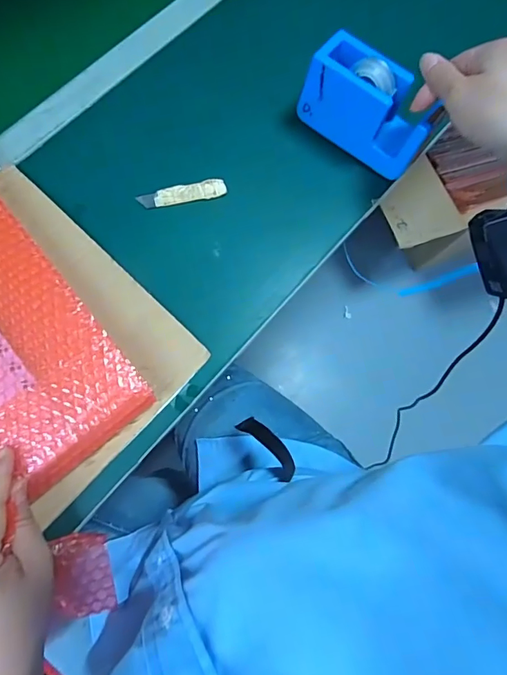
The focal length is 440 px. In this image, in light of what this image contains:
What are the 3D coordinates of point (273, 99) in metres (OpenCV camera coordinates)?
(0.022, -0.271, 0.486)

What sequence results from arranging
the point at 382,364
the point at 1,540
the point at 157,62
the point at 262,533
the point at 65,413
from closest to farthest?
1. the point at 262,533
2. the point at 1,540
3. the point at 65,413
4. the point at 157,62
5. the point at 382,364

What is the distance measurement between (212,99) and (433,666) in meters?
0.50

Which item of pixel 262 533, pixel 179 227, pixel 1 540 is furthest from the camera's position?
pixel 179 227

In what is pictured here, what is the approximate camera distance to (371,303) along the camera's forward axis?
1.21 meters

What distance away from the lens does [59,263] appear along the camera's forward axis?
39.6 centimetres

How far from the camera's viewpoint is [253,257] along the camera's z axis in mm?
430

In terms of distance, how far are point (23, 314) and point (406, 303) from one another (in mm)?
1017

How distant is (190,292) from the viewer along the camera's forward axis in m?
0.41

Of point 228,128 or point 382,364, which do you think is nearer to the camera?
point 228,128

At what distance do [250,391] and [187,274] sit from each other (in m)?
0.27

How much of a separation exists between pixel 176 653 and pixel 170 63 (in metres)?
0.53

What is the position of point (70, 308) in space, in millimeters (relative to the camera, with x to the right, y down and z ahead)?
(-157, -25, 365)

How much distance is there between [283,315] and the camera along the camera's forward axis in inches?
47.63

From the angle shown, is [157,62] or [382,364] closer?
[157,62]

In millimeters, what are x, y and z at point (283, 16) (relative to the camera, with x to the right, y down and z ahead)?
(37, -400, 525)

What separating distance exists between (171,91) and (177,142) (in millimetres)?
63

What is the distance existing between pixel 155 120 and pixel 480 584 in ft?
1.57

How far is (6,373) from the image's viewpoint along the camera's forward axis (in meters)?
0.34

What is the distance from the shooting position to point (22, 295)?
1.179 feet

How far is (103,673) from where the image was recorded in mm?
248

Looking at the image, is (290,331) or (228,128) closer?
(228,128)

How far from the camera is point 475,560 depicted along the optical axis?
0.22 metres
